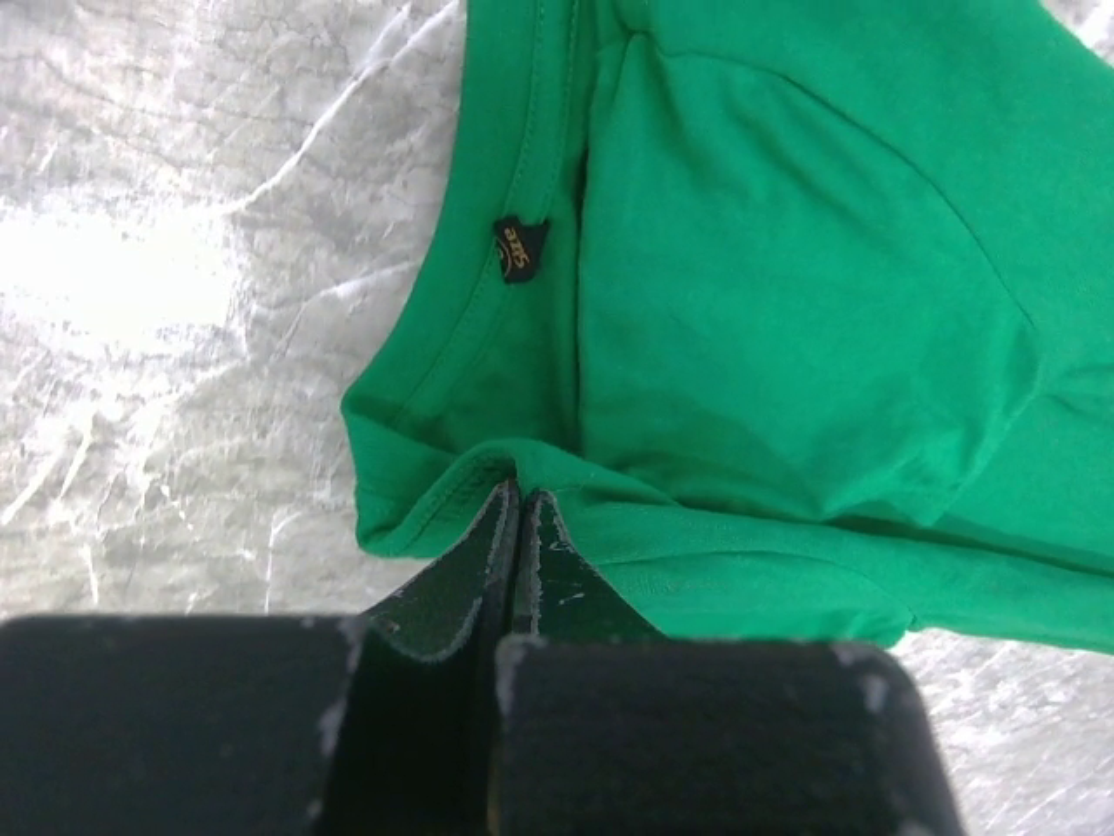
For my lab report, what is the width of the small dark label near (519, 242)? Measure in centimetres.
1.2

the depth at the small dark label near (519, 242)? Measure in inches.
6.9

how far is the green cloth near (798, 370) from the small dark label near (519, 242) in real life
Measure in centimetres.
10.6

